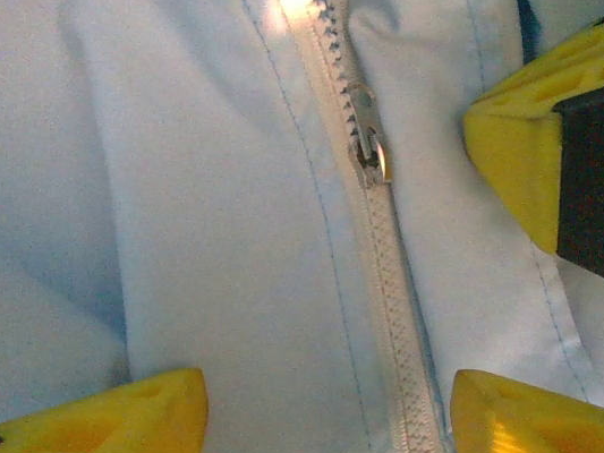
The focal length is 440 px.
The metal slider located at (x=369, y=147) sits ten centimetres from the camera.
Relative to the camera, the spot at (x=322, y=352) sits at a depth of ten centimetres.
Between the spot at (x=428, y=20) and the spot at (x=471, y=434), the nearer to the camera turns out to be the spot at (x=471, y=434).
Checking the spot at (x=7, y=425) against the spot at (x=172, y=45), the one with less depth is the spot at (x=7, y=425).
